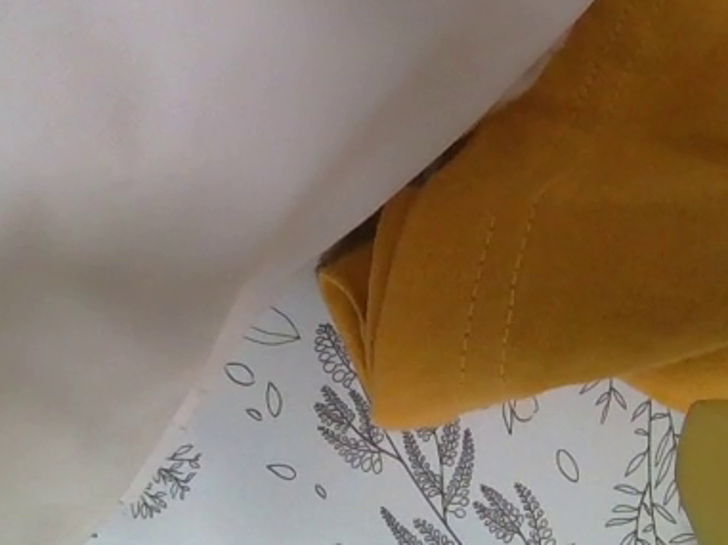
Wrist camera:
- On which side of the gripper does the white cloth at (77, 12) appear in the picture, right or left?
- Left
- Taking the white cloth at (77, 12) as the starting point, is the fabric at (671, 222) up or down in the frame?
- Down
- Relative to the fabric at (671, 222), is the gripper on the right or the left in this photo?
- Left
